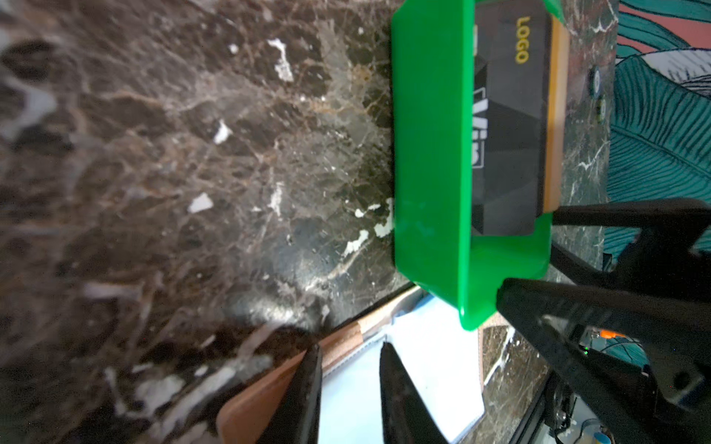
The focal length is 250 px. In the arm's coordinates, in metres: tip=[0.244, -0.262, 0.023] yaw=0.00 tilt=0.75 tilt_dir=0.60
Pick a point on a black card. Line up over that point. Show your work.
Black card: pixel (508, 135)
Where the gripper would land: (331, 345)
Gap right in the picture ~ 0.064 m
Gap up in the picture ~ 0.081 m
Picture right, in the arm's axes = (cos(yaw), sin(yaw)) = (cos(0.00), sin(0.00)) = (1.000, 0.000)
Picture up, in the arm's axes = (-sin(yaw), cos(yaw)) = (0.000, 1.000)
Move = gap right * picture right + gap up * picture up = 0.064 * (1.000, 0.000) + 0.081 * (0.000, 1.000) = (0.064, 0.081) m
Target = tip + move = (0.244, -0.262) + (0.064, 0.081) = (0.308, -0.181) m
Distance to move = sqrt(0.064**2 + 0.081**2) = 0.103 m
Lined up already (within 0.02 m)? 0.103 >= 0.02, so no
